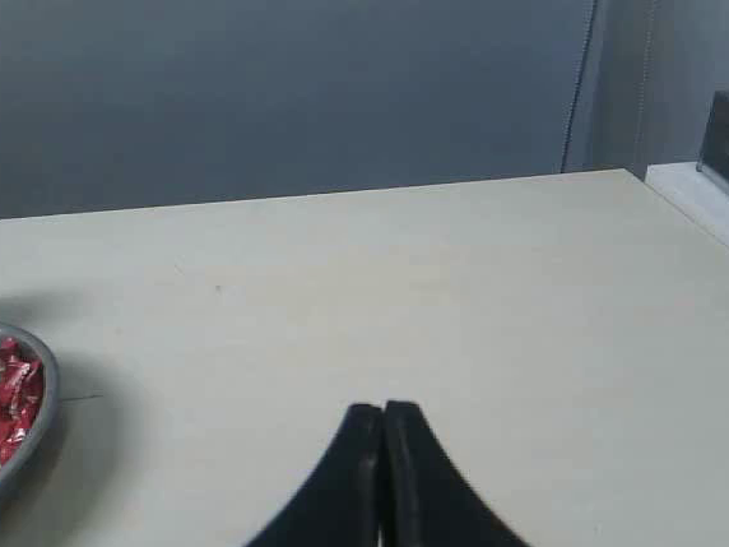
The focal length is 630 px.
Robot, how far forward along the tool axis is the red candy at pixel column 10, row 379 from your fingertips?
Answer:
The red candy at pixel column 10, row 379: 24.1 cm.
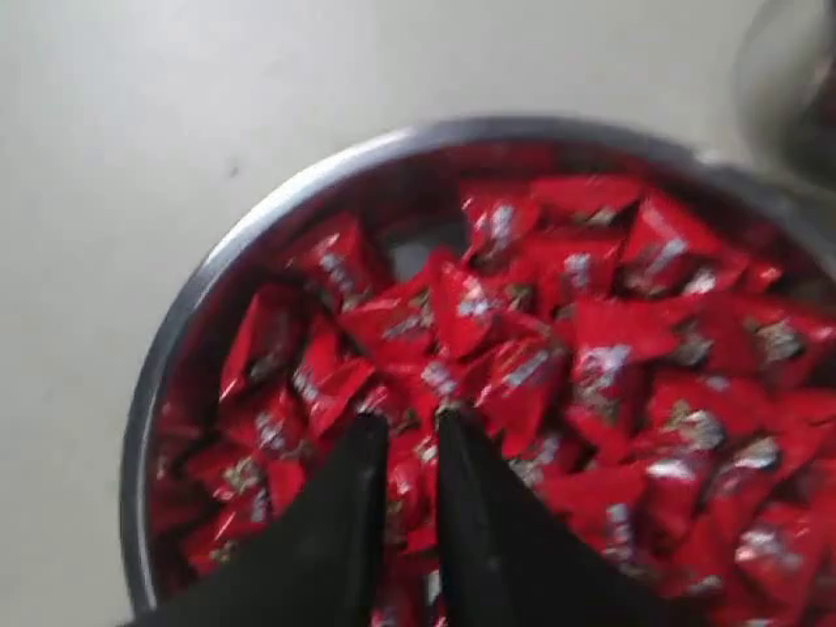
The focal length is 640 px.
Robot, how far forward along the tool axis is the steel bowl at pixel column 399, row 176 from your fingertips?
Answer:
The steel bowl at pixel column 399, row 176: 9.7 cm.
